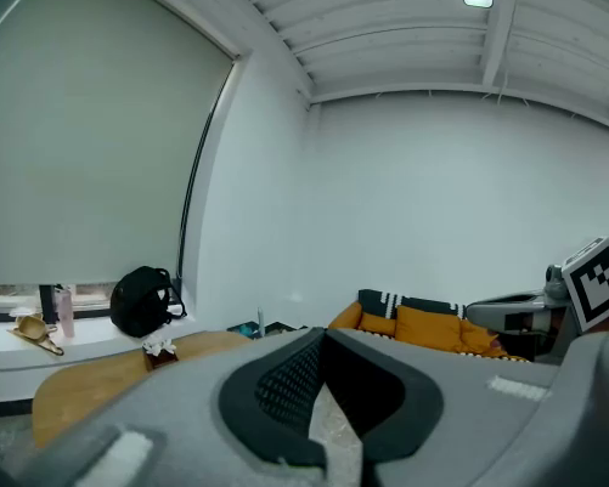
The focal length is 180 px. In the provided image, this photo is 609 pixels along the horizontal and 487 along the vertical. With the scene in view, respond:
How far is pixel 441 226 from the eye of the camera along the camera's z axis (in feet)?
4.339

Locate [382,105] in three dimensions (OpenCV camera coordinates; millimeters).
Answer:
(807, -1486, 1576)

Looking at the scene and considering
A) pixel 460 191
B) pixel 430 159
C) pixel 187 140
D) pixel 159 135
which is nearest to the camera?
pixel 159 135

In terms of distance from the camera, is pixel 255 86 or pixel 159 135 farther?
pixel 255 86

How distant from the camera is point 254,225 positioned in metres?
1.534

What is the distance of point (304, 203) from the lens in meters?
1.962

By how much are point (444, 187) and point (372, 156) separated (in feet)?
2.424

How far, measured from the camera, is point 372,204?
1.621 meters

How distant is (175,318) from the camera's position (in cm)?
107.9

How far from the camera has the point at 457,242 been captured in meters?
1.252

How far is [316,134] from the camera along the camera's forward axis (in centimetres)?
192.9

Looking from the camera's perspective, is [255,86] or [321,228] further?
[321,228]

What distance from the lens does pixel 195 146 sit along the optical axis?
1186 mm

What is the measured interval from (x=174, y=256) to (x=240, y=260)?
1.624 feet

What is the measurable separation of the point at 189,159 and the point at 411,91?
2214mm

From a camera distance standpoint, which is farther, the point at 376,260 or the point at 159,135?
the point at 376,260

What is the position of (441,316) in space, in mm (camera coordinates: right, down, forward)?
(1068, 584, 1171)

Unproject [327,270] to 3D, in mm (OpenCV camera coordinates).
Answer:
(228, 267, 1807)

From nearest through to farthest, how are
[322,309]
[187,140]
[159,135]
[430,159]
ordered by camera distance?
1. [159,135]
2. [187,140]
3. [430,159]
4. [322,309]

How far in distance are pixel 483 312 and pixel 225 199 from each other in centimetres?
140.2

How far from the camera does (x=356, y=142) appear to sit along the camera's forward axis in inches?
67.31

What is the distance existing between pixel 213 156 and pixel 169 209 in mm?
478

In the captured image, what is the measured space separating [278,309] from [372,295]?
3.340ft
